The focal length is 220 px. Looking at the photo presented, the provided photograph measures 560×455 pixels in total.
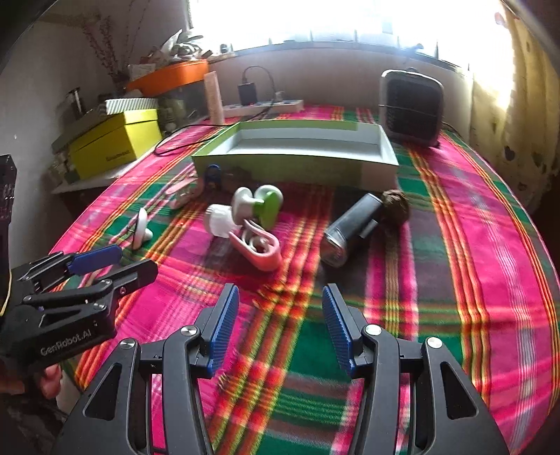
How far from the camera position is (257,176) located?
0.238m

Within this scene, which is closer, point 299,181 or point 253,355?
point 253,355

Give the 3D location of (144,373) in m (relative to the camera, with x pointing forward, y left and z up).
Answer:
(0.058, 0.051, -0.053)

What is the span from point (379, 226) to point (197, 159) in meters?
0.220

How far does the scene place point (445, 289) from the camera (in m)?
0.121

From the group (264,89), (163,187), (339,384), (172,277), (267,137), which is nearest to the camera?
(339,384)

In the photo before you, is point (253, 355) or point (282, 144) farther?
point (282, 144)

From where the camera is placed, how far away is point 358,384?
0.296 feet

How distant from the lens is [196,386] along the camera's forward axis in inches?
2.09

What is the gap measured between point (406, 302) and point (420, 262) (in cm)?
4.1

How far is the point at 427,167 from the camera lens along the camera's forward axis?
9.66 inches

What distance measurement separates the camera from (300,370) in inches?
4.03

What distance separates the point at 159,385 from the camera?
0.311 feet

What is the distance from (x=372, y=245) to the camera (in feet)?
0.528

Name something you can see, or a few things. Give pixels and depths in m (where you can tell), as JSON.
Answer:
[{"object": "pink clip", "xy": [259, 246], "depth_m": 0.158}, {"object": "curtain", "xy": [517, 104]}, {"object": "grey cylinder", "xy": [350, 229], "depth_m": 0.142}, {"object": "white cap", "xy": [220, 220], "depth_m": 0.169}, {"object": "small heater", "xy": [411, 106], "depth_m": 0.259}, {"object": "brown ball", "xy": [395, 205], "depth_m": 0.155}]

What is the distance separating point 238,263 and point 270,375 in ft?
0.284

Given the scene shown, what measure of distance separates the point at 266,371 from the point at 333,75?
724 millimetres

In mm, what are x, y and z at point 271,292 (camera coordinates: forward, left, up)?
(142, 5, -39)
